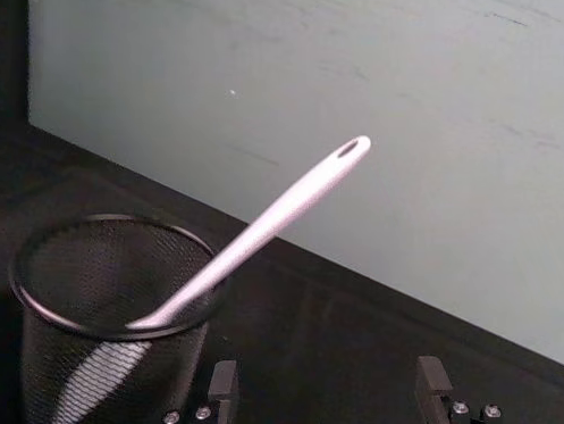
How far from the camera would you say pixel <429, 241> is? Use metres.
Approximately 0.720 metres

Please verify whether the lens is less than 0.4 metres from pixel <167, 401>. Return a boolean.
True

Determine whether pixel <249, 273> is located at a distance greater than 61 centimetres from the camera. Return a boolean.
False

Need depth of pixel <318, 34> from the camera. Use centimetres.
Approximately 66.5 centimetres

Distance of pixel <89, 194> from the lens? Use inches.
Approximately 16.6 inches

